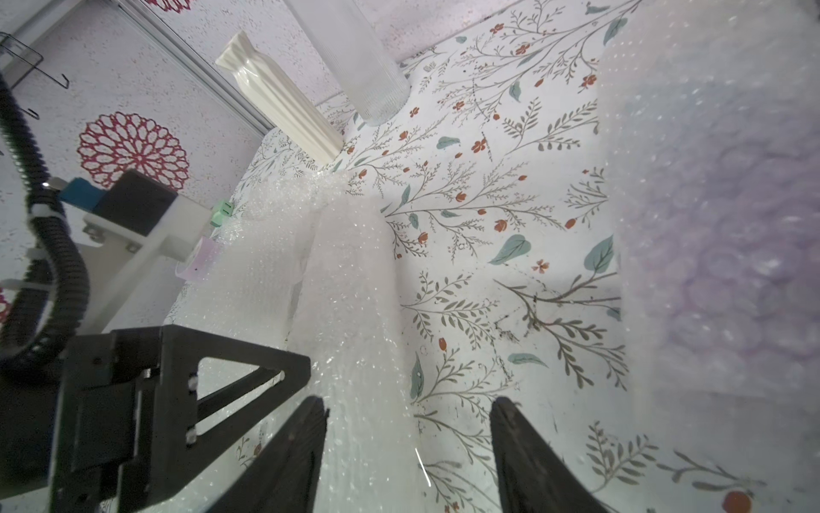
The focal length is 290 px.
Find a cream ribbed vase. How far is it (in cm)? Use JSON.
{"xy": [269, 88], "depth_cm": 38.2}
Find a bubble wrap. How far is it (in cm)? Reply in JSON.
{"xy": [710, 70], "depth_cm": 13.4}
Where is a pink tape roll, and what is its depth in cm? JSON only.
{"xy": [192, 269], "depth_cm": 53.7}
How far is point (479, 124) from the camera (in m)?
0.32
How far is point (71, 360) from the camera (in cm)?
11.7
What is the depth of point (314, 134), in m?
0.44
